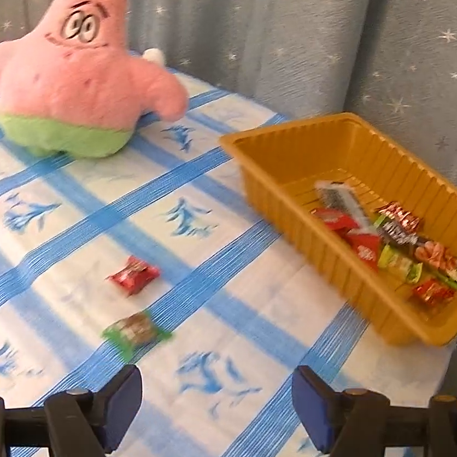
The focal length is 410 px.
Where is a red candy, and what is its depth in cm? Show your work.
Location: (139, 274)
Endpoints: (121, 288), (147, 263)
Size in pixels = √((147 - 121)² + (288 - 263)²) = 36 px
True size ≈ 2.9 cm
Distance = focal length · true size / size in pixels = 410 · 2.9 / 36 = 33.0 cm
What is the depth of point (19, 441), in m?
0.084
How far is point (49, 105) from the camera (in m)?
0.346
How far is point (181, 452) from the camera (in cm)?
24.8
